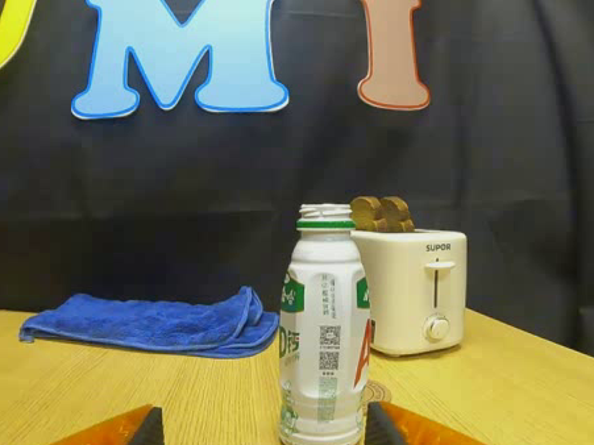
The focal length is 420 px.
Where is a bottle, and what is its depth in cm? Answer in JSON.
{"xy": [323, 333], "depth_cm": 26.2}
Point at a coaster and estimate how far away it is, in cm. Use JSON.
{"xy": [377, 392], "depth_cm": 37.5}
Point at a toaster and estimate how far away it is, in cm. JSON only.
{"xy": [419, 287], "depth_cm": 46.1}
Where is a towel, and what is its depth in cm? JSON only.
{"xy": [149, 327], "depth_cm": 52.9}
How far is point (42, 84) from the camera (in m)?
0.620
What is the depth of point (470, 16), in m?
0.688
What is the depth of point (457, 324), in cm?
47.6
